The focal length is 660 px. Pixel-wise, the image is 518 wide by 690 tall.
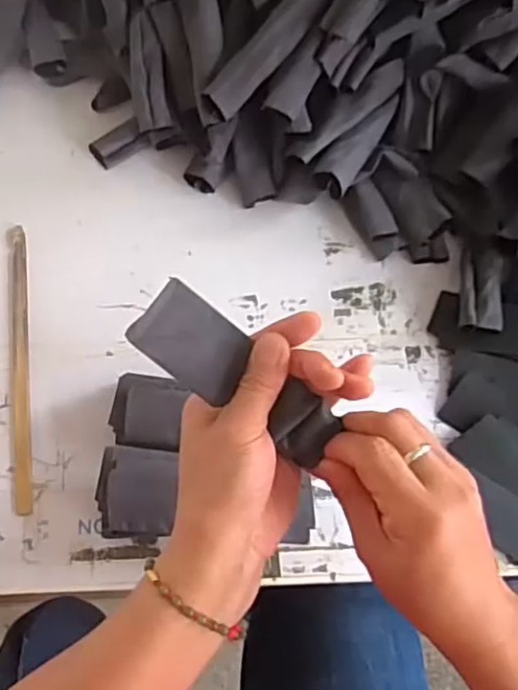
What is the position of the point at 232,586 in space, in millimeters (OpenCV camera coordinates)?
(-15, 129, 343)

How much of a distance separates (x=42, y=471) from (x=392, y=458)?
11.97 inches

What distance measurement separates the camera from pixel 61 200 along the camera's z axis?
62.8 cm

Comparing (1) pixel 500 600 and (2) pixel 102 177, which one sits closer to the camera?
(1) pixel 500 600

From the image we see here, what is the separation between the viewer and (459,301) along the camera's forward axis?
0.63 m

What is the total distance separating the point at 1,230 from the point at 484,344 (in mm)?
454

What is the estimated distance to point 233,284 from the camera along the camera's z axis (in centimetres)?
62.4

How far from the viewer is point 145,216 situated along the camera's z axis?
64.0 centimetres

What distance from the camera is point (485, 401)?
60.8cm

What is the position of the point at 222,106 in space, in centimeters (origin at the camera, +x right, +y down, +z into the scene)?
(-3.7, -20.6, 59.8)

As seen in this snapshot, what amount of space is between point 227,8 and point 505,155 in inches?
10.92

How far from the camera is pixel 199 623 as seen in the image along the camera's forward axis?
1.092 ft

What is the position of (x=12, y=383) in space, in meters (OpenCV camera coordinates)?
(-0.215, 0.035, 0.544)

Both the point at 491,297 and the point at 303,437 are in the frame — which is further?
the point at 491,297

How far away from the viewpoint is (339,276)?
65.1cm

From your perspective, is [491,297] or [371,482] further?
[491,297]

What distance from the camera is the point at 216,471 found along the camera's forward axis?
34.2cm

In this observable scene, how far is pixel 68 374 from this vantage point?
558 millimetres

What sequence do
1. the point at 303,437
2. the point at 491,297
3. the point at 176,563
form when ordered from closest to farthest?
the point at 176,563 < the point at 303,437 < the point at 491,297

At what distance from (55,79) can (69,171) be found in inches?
3.90

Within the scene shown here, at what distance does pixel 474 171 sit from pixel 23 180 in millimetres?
418

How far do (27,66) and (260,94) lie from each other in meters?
0.25

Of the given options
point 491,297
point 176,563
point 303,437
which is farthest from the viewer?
point 491,297
